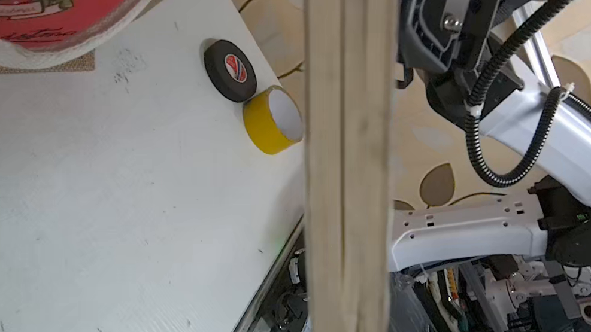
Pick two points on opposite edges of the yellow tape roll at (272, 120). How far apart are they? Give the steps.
Real span ≈ 8.3 cm
Edges: (257, 95), (288, 146)
Apparent span = sqrt((288 - 257)^2 + (146 - 95)^2) = 60 px
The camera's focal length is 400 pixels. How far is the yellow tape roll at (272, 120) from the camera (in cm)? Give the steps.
Distance = focal length * real span / apparent span = 400 * 8.3 / 60 = 55.3 cm
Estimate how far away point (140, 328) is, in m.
0.368
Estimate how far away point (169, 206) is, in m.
0.441
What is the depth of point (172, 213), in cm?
44.0
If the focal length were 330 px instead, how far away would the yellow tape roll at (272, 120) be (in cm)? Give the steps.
Distance = focal length * real span / apparent span = 330 * 8.3 / 60 = 45.7 cm
